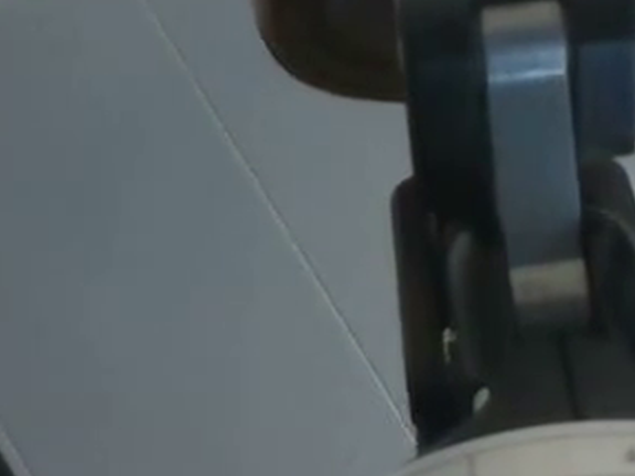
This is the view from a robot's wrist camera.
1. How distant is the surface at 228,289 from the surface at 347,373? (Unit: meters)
0.095 m
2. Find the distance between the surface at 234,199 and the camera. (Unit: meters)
0.840 m
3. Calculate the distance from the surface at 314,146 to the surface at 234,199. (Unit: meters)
0.066 m
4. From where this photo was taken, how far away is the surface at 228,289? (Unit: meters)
0.866 m
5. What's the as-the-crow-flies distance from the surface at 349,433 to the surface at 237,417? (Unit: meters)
0.076 m
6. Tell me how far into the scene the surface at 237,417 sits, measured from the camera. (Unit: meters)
0.894 m
